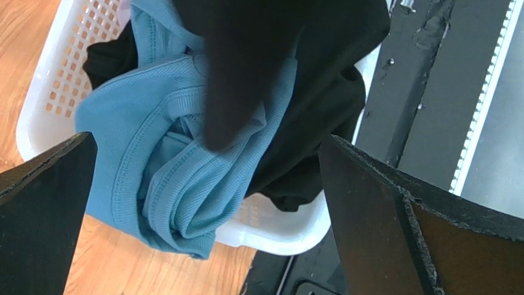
Q1. To drag the blue cloth @ (169, 188) away from the centre of the photo, which way should it be pulled, left or right?
A1. Left.

Q2. Is the blue cloth @ (169, 188)'s pixel x-coordinate greater than half the image width?
A2. No.

